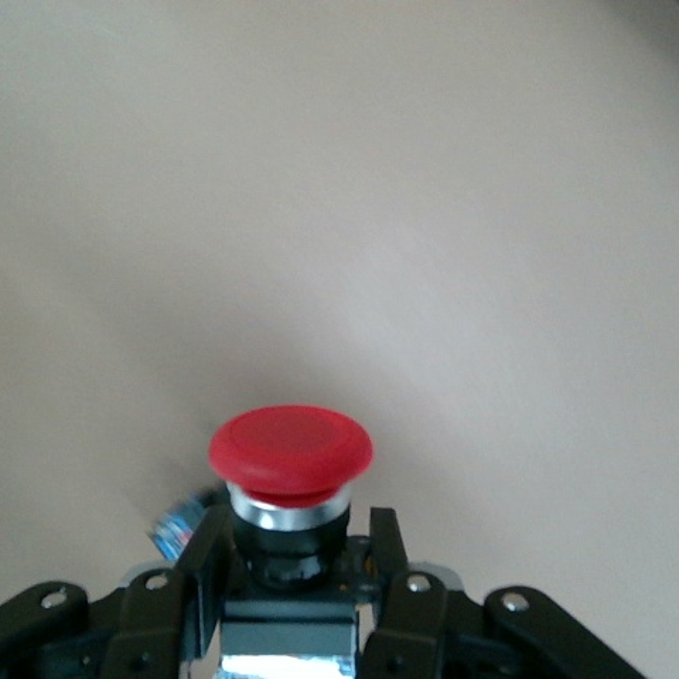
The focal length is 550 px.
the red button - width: 3.8 centimeters
